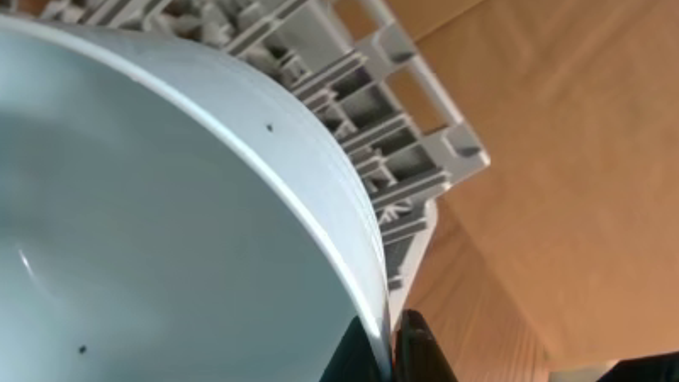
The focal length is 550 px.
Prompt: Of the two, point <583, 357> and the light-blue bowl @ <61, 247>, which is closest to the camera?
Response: the light-blue bowl @ <61, 247>

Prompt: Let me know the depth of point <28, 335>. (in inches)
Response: 5.6 in

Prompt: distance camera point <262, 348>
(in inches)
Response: 5.7 in

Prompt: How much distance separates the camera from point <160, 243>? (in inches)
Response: 5.6 in

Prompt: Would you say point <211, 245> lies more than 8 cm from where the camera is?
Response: yes

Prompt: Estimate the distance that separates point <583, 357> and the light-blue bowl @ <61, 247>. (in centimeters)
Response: 61.7 cm

